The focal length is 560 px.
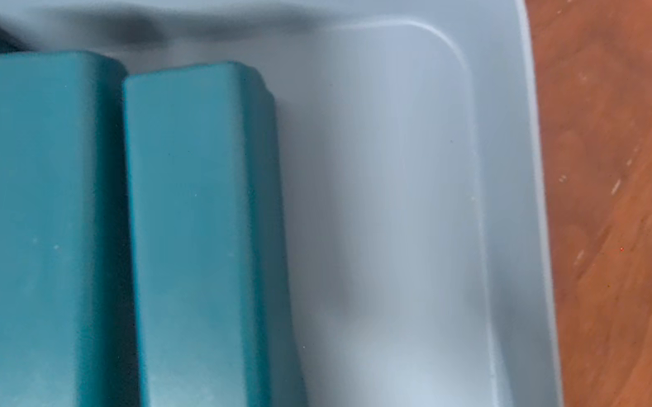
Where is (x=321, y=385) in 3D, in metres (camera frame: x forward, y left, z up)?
(0.144, 0.000, -0.042)

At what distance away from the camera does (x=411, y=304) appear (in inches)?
5.51

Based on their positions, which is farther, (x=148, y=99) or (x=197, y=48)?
(x=197, y=48)

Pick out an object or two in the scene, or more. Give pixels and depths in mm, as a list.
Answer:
- storage box (506, 42): 107 mm

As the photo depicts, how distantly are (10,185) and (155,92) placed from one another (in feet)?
0.116

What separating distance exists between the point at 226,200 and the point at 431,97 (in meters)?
0.059

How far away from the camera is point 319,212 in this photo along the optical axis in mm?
146

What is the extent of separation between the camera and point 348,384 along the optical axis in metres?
0.143

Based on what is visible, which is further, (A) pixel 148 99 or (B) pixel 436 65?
(B) pixel 436 65

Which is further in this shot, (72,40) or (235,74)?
(72,40)

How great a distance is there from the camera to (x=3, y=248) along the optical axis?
12.6 cm

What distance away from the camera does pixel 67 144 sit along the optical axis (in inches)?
4.89

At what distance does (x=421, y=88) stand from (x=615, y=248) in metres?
0.063

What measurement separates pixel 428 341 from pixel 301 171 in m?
0.052

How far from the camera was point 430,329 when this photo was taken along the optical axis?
0.139m

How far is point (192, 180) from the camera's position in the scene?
0.116 meters

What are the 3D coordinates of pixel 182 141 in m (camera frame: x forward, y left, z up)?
(0.117, 0.027, 0.012)

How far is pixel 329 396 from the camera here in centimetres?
14.3
